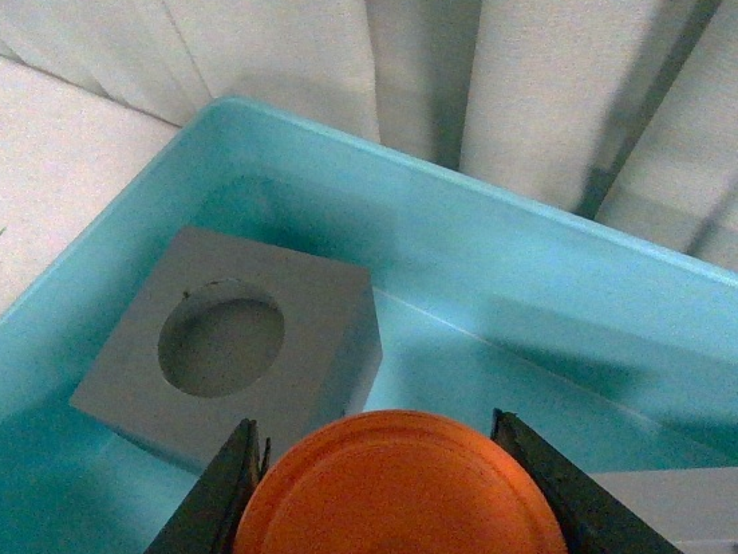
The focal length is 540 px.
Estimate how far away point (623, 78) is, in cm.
17.4
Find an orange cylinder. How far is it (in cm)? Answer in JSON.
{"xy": [403, 523], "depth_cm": 7.1}
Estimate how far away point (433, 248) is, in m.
0.251
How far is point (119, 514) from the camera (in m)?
0.261
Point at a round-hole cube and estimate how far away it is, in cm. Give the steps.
Pixel: (232, 349)
Opposite edges: (194, 464), (276, 248)
Size in pixels = √((276 − 194)² + (464 − 248)²) = 231 px
True size ≈ 9.4 cm
Depth = focal length × true size / size in pixels = 540 × 9.4 / 231 = 22.0 cm
